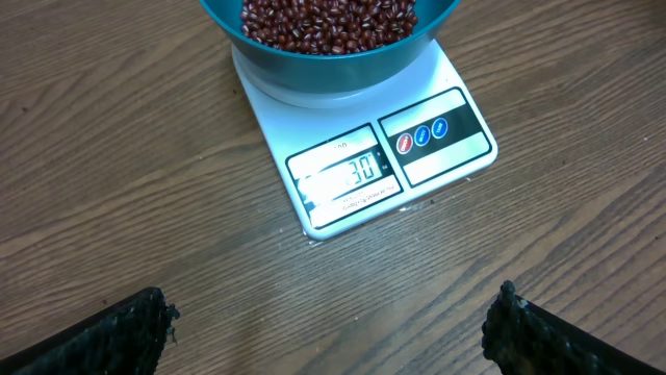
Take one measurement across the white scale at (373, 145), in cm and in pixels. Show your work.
Real size ≈ 15.1 cm
Edges: (269, 148), (453, 68)
Size in pixels = √((453 − 269)² + (148 − 68)²) = 201 px
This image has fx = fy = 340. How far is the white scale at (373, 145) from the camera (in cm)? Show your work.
Depth = focal length × real size ÷ size in pixels = 340 × 15.1 ÷ 201 = 25.5 cm
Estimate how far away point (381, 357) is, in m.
0.220
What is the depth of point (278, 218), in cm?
24.7
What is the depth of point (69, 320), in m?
0.230
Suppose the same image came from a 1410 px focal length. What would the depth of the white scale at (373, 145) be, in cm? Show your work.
Depth = focal length × real size ÷ size in pixels = 1410 × 15.1 ÷ 201 = 105.9 cm
